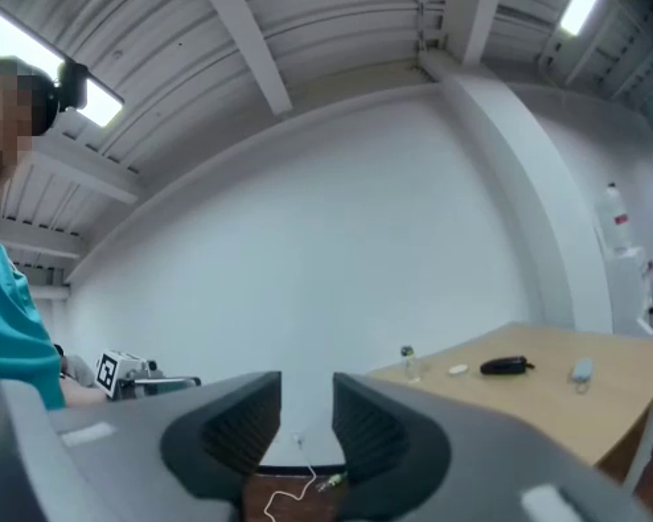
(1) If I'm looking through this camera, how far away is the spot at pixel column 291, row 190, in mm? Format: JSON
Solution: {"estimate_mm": 1235}
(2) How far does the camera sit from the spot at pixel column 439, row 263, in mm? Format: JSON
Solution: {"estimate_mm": 1053}
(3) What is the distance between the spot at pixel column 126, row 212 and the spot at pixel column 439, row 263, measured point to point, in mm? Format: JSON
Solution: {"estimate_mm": 2559}
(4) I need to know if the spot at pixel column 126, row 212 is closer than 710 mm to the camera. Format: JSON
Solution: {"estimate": false}
